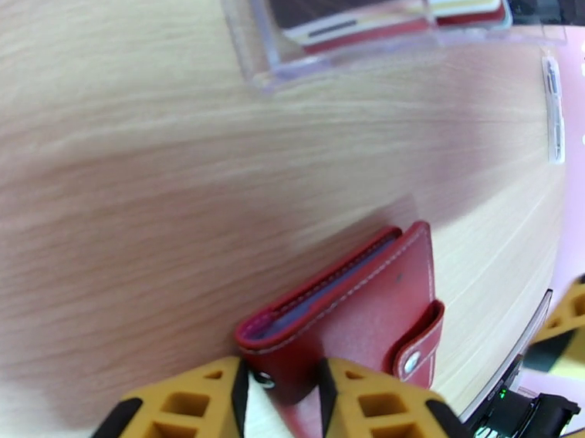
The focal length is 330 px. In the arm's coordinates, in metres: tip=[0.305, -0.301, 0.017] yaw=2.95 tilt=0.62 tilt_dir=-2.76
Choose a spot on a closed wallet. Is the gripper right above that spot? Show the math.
Closed wallet: pixel (353, 301)
Where the gripper would land: (286, 368)
Error right in the image ~ 0.019 m
Error up in the image ~ 0.021 m
Image right, in the arm's axes = (cos(yaw), sin(yaw)) = (cos(2.95), sin(2.95)) = (-0.982, 0.190)
Image up, in the arm's axes = (-sin(yaw), cos(yaw)) = (-0.190, -0.982)
Move = error right * image right + error up * image up = 0.019 * (-0.982, 0.190) + 0.021 * (-0.190, -0.982) = (-0.023, -0.017) m
Goal = tip + move = (0.305, -0.301) + (-0.023, -0.017) = (0.282, -0.318) m
Distance to move = sqrt((-0.023)**2 + (-0.017)**2) = 0.029 m
Lined up (within 0.02 m)? 0.029 >= 0.02, so no
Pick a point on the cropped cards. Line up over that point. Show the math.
Cropped cards: pixel (339, 1)
Where the gripper would land: (286, 368)
Error right in the image ~ 0.002 m
Error up in the image ~ 0.099 m
Image right, in the arm's axes = (cos(yaw), sin(yaw)) = (cos(2.95), sin(2.95)) = (-0.982, 0.190)
Image up, in the arm's axes = (-sin(yaw), cos(yaw)) = (-0.190, -0.982)
Move = error right * image right + error up * image up = 0.002 * (-0.982, 0.190) + 0.099 * (-0.190, -0.982) = (-0.021, -0.097) m
Goal = tip + move = (0.305, -0.301) + (-0.021, -0.097) = (0.284, -0.398) m
Distance to move = sqrt((-0.021)**2 + (-0.097)**2) = 0.099 m
Lined up already (within 0.02 m)? 0.099 >= 0.02, so no
